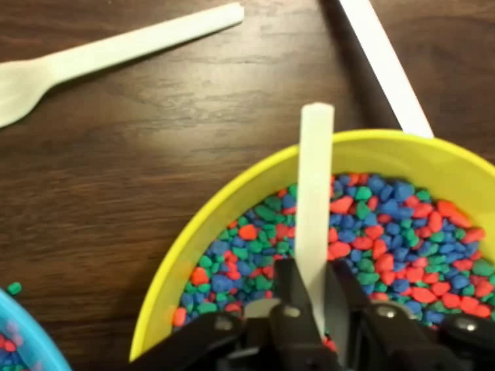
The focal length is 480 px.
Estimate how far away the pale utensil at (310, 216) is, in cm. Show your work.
Real span ≈ 1.2 cm
Opposite edges: (295, 216), (329, 217)
Span in the image = √((329 - 295)² + (217 - 216)²) = 34 px
Depth = focal length · real span / span in the image = 480 · 1.2 / 34 = 16.9 cm
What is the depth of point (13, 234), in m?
0.205
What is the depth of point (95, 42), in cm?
19.9
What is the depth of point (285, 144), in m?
0.227
